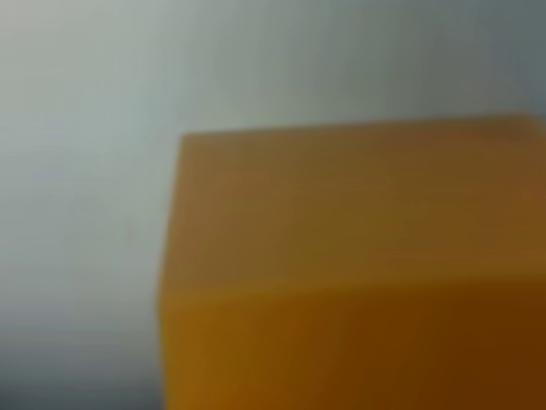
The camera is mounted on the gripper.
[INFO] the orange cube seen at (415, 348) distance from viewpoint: 8.7 cm
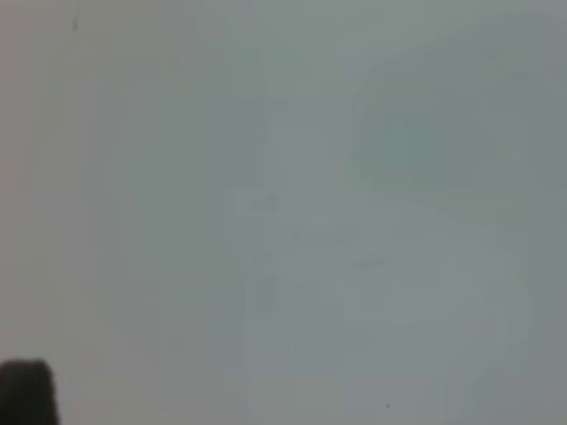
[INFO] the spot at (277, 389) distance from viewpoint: 39.8 cm
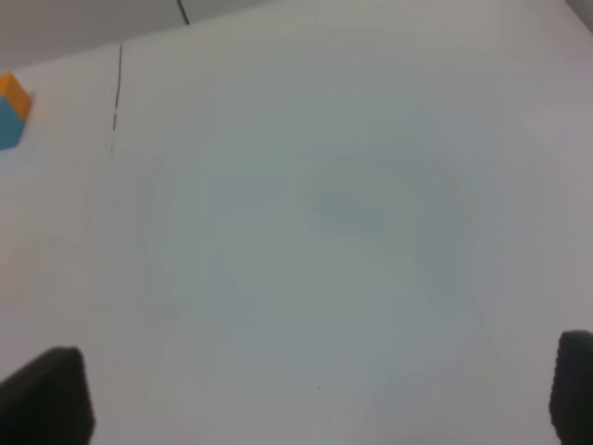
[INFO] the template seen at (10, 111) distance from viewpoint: 61.3 cm
